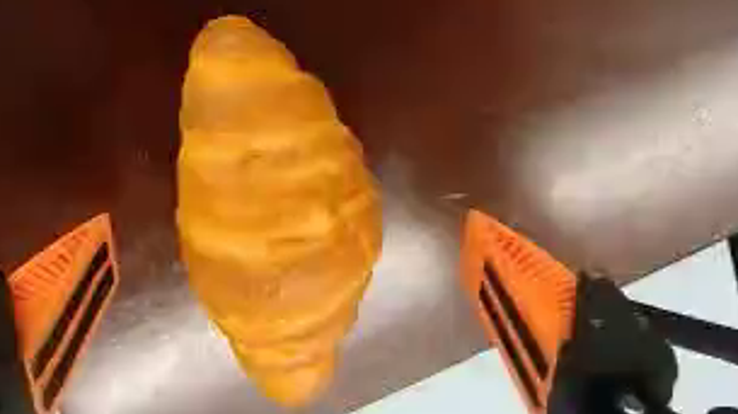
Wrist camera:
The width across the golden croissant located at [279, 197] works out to 0.06 metres.
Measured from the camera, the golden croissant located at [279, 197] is 0.17 metres away.
